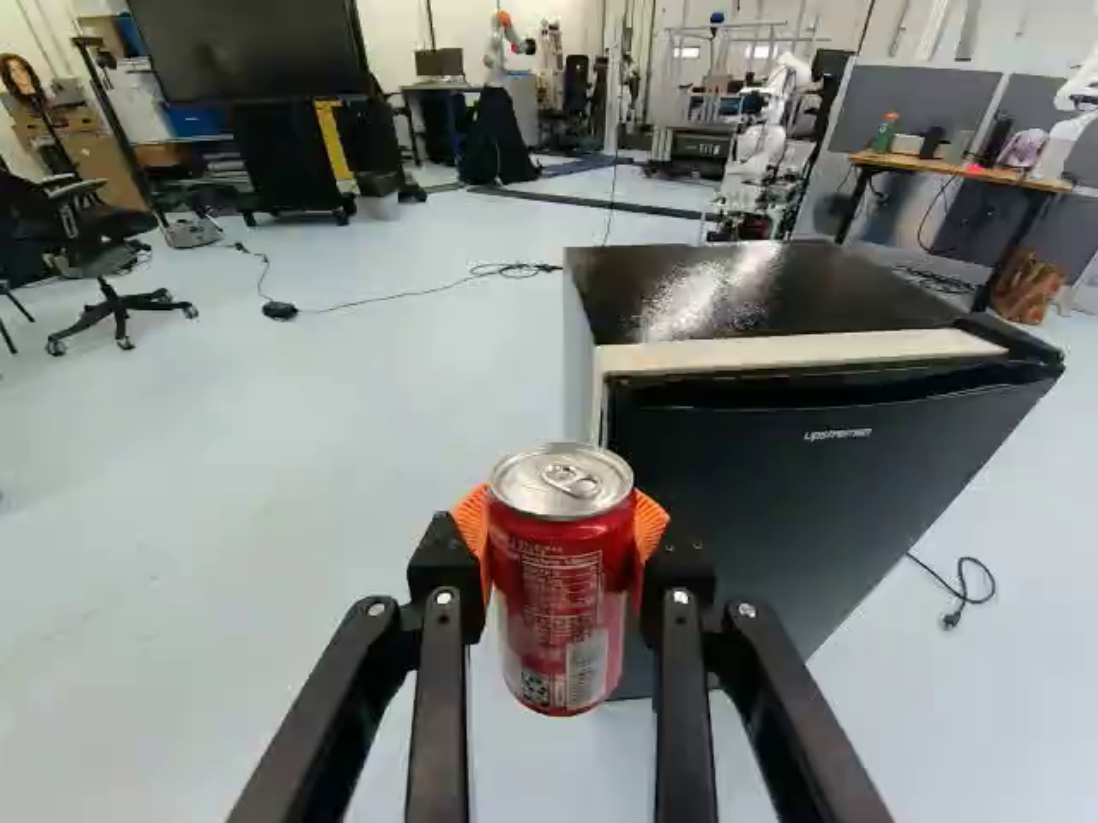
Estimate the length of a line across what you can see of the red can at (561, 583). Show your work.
True size ≈ 11.2 cm
Opposite edges: (561, 444), (561, 714)
Apparent size = 714 - 444 = 270 px
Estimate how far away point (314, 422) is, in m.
1.536
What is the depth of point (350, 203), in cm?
383.8
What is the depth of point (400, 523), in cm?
119.1
